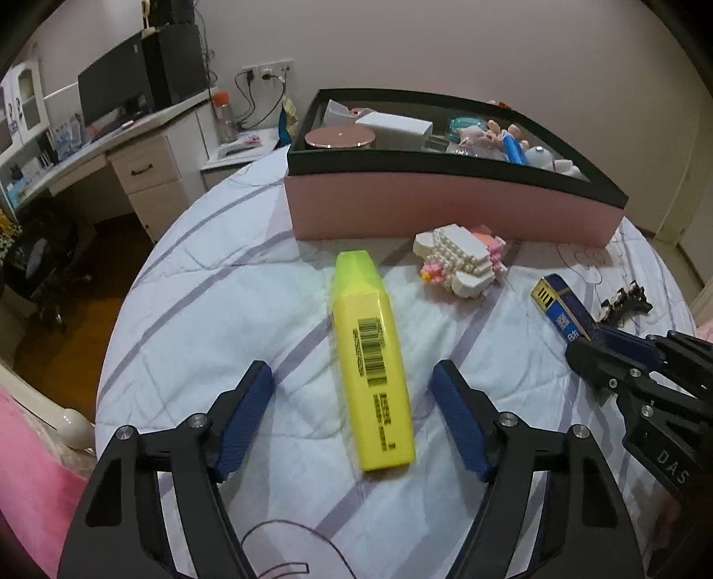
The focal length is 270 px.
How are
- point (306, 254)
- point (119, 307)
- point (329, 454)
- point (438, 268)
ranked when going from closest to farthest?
point (329, 454)
point (438, 268)
point (306, 254)
point (119, 307)

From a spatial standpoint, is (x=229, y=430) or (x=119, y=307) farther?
(x=119, y=307)

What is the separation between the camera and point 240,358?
0.380ft

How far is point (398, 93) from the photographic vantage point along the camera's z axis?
0.902ft

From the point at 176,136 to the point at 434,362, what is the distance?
1043mm

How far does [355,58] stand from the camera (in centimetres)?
87.3

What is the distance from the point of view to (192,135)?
80.0 cm

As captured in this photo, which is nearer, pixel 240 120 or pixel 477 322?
pixel 477 322

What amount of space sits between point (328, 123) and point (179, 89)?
1028 millimetres

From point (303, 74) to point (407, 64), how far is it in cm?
46.5

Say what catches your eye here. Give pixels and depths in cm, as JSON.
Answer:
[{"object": "barcode", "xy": [370, 351], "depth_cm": 10.6}]

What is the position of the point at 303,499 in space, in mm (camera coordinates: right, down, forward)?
(-17, 76, 79)

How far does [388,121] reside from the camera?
0.542 ft

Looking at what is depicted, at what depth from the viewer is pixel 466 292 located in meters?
0.125

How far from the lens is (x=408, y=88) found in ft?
3.240

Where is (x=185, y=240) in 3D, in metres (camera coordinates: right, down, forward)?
(-0.119, -0.038, 0.171)

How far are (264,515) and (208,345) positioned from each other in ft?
0.269

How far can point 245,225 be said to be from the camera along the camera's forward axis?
17.9cm
